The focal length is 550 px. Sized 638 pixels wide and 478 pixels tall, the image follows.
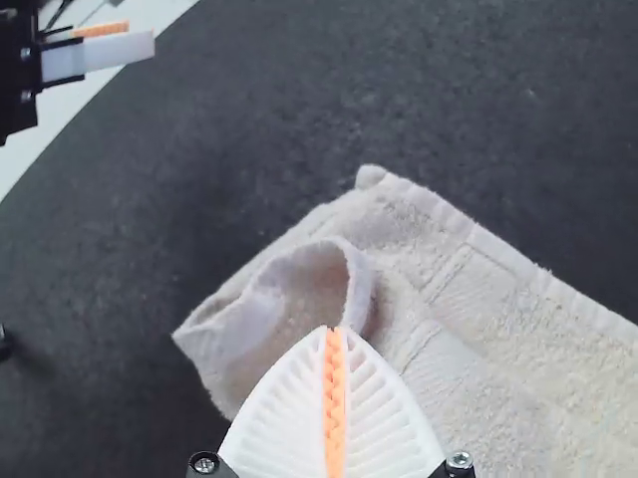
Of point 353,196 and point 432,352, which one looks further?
point 353,196

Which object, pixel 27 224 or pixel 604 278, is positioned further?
pixel 27 224

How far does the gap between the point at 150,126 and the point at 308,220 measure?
0.18m

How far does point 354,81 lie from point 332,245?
0.461ft

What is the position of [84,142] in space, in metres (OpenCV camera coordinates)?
(-0.205, -0.092, 0.415)

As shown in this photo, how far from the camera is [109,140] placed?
0.40m

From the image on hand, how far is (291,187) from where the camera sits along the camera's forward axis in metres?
0.30

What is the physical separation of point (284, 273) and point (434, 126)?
0.381 ft

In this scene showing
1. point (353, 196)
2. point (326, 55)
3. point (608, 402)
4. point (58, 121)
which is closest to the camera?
point (608, 402)

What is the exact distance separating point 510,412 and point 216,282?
6.55 inches

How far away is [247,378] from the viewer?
24.1 centimetres

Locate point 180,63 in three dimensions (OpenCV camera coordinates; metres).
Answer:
(-0.120, -0.156, 0.418)

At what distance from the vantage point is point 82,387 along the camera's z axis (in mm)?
289

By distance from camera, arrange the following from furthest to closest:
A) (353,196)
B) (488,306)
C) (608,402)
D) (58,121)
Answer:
(58,121) > (353,196) > (488,306) > (608,402)

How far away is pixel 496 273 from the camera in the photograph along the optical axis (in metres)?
0.23

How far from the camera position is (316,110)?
32.6cm

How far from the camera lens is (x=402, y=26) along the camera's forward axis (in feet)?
1.12

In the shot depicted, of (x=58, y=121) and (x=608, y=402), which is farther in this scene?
(x=58, y=121)

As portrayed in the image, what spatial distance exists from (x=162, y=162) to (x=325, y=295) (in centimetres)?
17.9

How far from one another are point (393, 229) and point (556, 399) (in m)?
0.11

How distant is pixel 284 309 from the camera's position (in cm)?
24.4

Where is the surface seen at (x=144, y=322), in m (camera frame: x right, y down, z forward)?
(-0.103, 0.040, 0.294)

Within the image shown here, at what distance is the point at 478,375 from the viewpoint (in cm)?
20.5
